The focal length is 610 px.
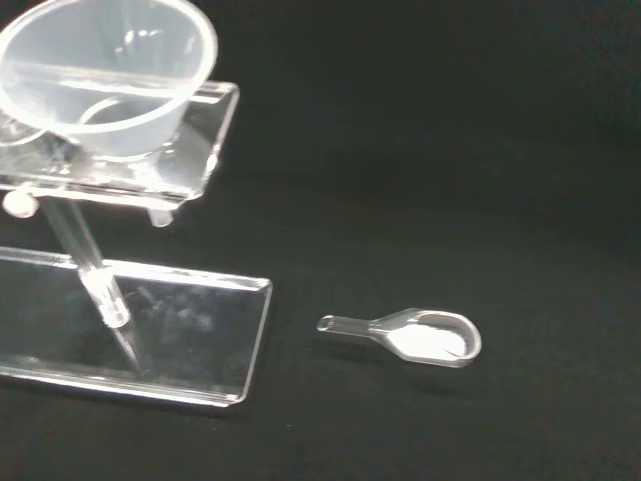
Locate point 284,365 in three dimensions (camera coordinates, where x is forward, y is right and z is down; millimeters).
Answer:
(407, -26, 82)

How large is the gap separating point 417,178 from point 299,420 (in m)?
0.233

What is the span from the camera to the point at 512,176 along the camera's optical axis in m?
0.519

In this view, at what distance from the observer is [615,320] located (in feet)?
1.412

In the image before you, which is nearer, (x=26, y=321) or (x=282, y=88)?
(x=26, y=321)

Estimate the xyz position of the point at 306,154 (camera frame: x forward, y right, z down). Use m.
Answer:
(0.536, -0.014, -0.076)

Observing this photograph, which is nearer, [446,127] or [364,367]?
[364,367]

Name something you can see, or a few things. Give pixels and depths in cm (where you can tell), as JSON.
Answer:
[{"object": "small clear spoon", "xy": [421, 337]}, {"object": "funnel", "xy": [107, 71], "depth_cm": 28.2}]

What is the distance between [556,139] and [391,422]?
12.20 inches

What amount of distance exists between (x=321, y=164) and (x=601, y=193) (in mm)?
233

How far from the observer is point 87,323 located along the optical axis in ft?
1.397

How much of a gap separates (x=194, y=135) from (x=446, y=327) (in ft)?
0.735

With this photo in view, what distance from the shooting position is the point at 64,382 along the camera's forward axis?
1.308 ft

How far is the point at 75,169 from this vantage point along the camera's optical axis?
0.875ft

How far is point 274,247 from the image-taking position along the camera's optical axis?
471mm

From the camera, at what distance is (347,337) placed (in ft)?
1.379

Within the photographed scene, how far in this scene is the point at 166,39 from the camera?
10.68 inches

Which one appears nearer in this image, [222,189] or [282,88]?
[222,189]
